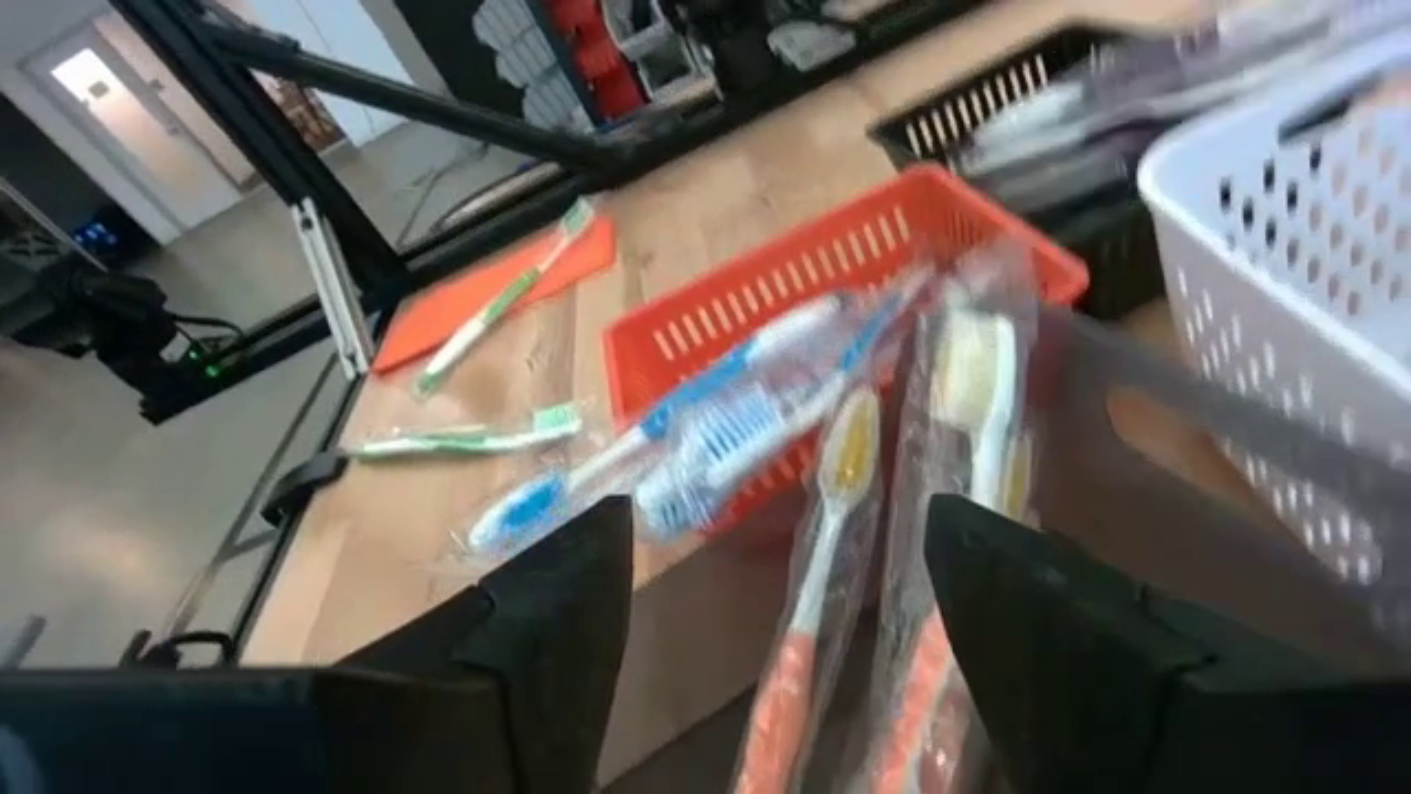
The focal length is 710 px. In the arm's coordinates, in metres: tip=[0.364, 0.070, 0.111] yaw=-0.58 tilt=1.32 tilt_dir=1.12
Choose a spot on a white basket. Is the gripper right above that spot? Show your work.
White basket: pixel (1282, 212)
Going straight down, the gripper lands at: (891, 699)
Error right in the image: about 0.133 m
Error up in the image: about 0.109 m
Image right, in the arm's axes = (cos(yaw), sin(yaw)) = (cos(-0.58), sin(-0.58)) = (0.836, -0.548)
Image up, in the arm's axes = (-sin(yaw), cos(yaw)) = (0.548, 0.836)
Move = error right * image right + error up * image up = 0.133 * (0.836, -0.548) + 0.109 * (0.548, 0.836) = (0.171, 0.018) m
Target = tip + move = (0.364, 0.070) + (0.171, 0.018) = (0.535, 0.088) m
Distance to move = sqrt(0.171^2 + 0.018^2) = 0.172 m
Lined up (within 0.02 m)? 0.172 >= 0.02, so no
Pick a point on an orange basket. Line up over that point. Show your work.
Orange basket: pixel (922, 212)
Going straight down, the gripper lands at: (891, 699)
Error right in the image: about 0.054 m
Error up in the image: about 0.203 m
Image right, in the arm's axes = (cos(yaw), sin(yaw)) = (cos(-0.58), sin(-0.58)) = (0.836, -0.548)
Image up, in the arm's axes = (-sin(yaw), cos(yaw)) = (0.548, 0.836)
Move = error right * image right + error up * image up = 0.054 * (0.836, -0.548) + 0.203 * (0.548, 0.836) = (0.156, 0.140) m
Target = tip + move = (0.364, 0.070) + (0.156, 0.140) = (0.520, 0.210) m
Distance to move = sqrt(0.156^2 + 0.140^2) = 0.210 m
Lined up to begin with (within 0.02 m)? 0.210 >= 0.02, so no
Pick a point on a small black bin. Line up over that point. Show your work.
Small black bin: pixel (1099, 230)
Going straight down, the gripper lands at: (891, 699)
Error right in the image: about 0.097 m
Error up in the image: about 0.139 m
Image right, in the arm's axes = (cos(yaw), sin(yaw)) = (cos(-0.58), sin(-0.58)) = (0.836, -0.548)
Image up, in the arm's axes = (-sin(yaw), cos(yaw)) = (0.548, 0.836)
Move = error right * image right + error up * image up = 0.097 * (0.836, -0.548) + 0.139 * (0.548, 0.836) = (0.157, 0.063) m
Target = tip + move = (0.364, 0.070) + (0.157, 0.063) = (0.521, 0.133) m
Distance to move = sqrt(0.157^2 + 0.063^2) = 0.169 m
Lined up to begin with (within 0.02 m)? 0.169 >= 0.02, so no
